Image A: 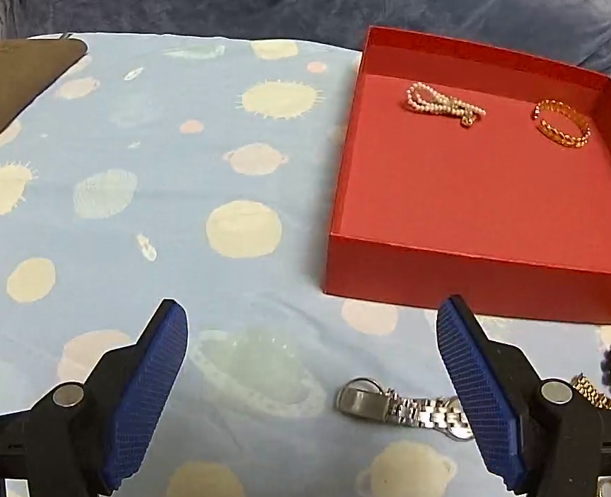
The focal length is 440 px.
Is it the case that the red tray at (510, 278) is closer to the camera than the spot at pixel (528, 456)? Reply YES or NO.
NO

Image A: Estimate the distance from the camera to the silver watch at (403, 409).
7.3 inches.

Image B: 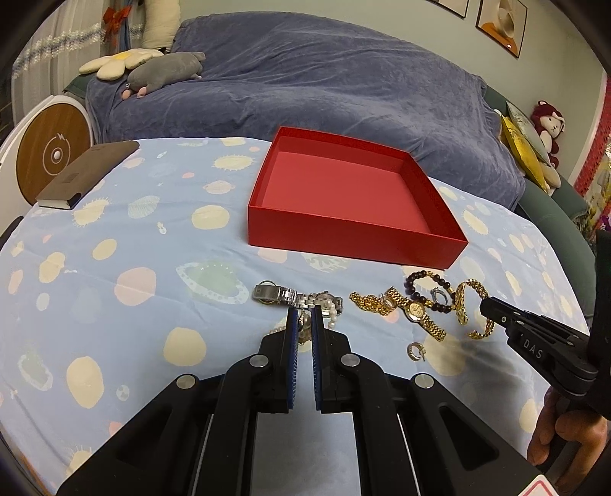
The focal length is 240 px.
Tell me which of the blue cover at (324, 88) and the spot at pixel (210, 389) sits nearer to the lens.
The spot at pixel (210, 389) sits closer.

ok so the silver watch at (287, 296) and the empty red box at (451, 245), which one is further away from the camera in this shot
The empty red box, by depth.

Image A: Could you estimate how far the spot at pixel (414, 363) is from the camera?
Approximately 8.2 inches.

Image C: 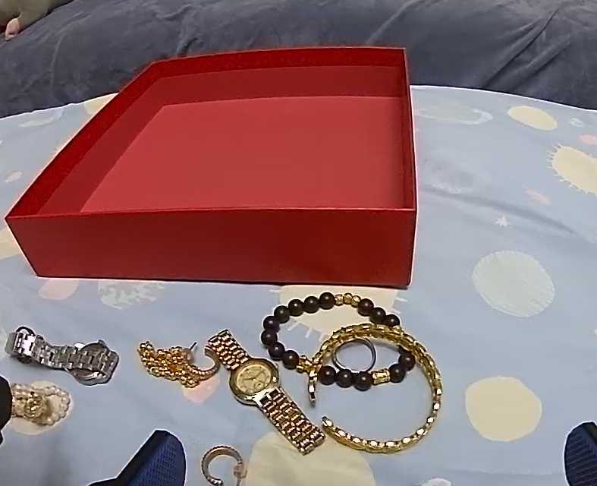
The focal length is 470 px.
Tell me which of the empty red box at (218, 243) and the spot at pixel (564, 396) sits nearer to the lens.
The nearer one is the spot at pixel (564, 396).

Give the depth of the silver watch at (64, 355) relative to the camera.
Looks like 8.7 inches.

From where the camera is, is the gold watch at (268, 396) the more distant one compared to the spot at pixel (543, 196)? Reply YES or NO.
NO

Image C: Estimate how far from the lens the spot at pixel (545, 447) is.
About 6.3 inches from the camera.

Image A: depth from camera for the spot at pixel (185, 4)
The depth is 30.4 inches.

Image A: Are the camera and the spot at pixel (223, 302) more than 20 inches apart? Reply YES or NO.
NO

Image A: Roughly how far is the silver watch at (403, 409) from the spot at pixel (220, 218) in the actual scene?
Roughly 6.0 inches.

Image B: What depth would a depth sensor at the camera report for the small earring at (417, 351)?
7.3 inches.

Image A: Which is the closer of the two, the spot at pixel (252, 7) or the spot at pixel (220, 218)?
Going with the spot at pixel (220, 218).

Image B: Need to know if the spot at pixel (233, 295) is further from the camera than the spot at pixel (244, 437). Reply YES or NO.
YES

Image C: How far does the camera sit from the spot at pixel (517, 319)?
About 8.5 inches.

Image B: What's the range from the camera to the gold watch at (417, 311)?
That's 8.2 inches.

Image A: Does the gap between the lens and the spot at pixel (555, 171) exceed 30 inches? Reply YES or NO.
NO

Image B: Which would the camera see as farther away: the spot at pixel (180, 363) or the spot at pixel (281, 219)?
The spot at pixel (281, 219) is deeper.

